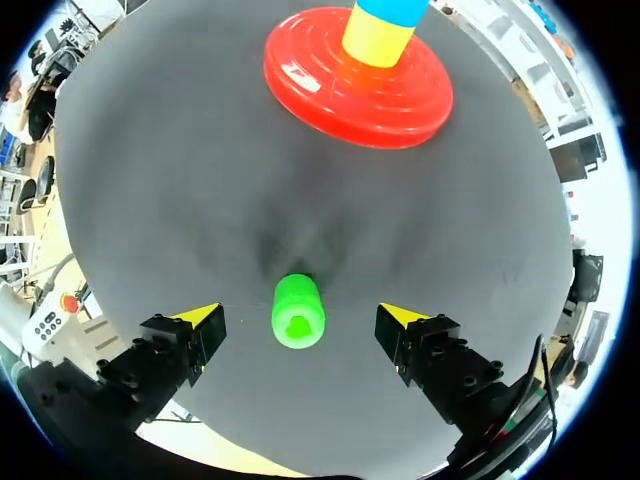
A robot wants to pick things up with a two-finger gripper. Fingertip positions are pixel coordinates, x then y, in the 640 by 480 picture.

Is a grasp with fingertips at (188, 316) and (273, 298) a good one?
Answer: No

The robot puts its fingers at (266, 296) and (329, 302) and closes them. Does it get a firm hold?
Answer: Yes

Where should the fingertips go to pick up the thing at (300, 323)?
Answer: [[257, 301], [337, 303]]

